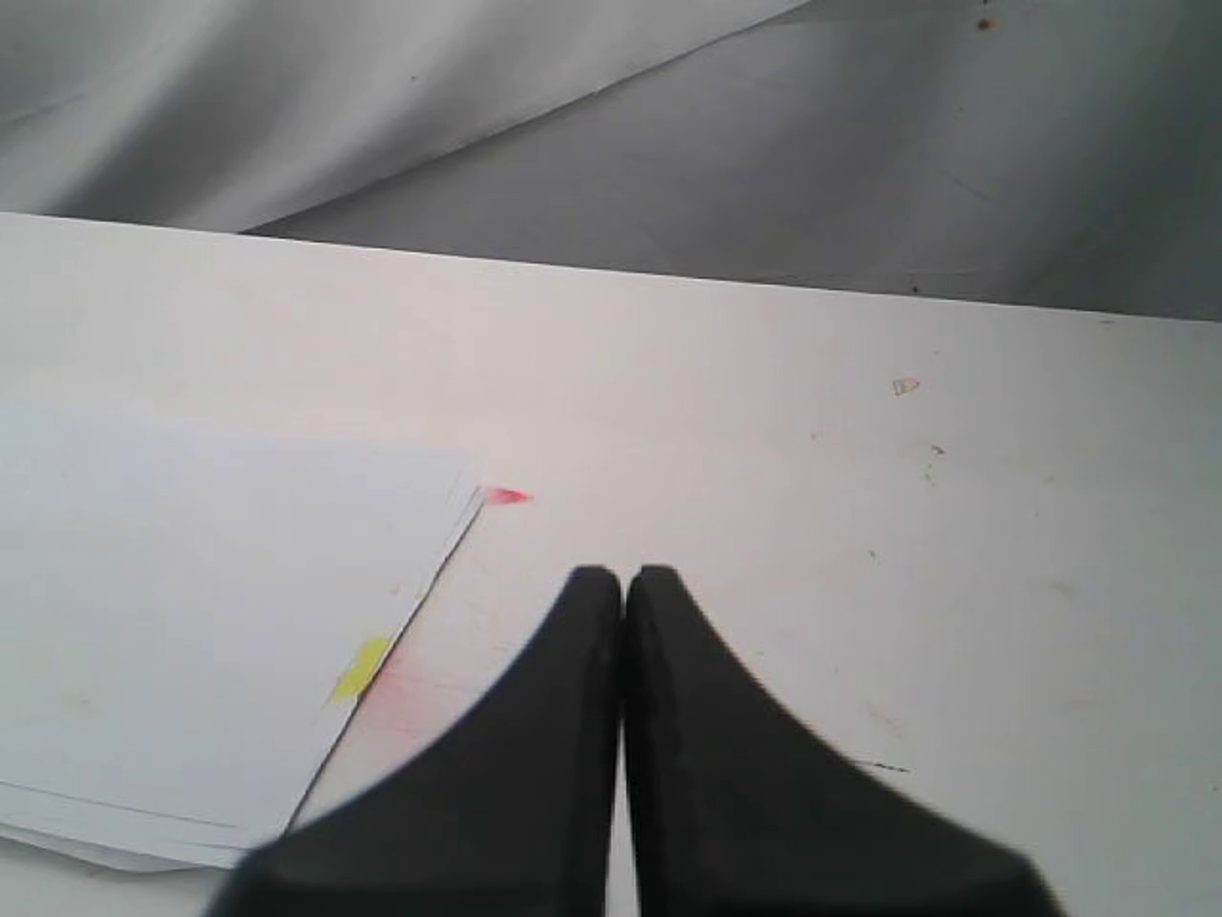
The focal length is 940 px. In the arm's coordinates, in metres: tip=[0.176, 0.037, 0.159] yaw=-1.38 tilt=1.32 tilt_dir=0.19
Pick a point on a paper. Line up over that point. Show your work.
Paper: pixel (193, 612)
Going straight down, the gripper lands: below the picture
Error right in the picture: about -0.166 m
Error up in the picture: about 0.194 m
Picture right, in the arm's axes = (cos(yaw), sin(yaw)) = (cos(-1.38), sin(-1.38)) = (0.190, -0.982)
Picture up, in the arm's axes = (-sin(yaw), cos(yaw)) = (0.982, 0.190)
Move = error right * picture right + error up * picture up = -0.166 * (0.190, -0.982) + 0.194 * (0.982, 0.190) = (0.159, 0.200) m
Goal = tip + move = (0.176, 0.037) + (0.159, 0.200) = (0.335, 0.237) m
Length of the move = sqrt(0.159^2 + 0.200^2) = 0.256 m
Lined up before moving (within 0.02 m)? 0.256 >= 0.02, so no
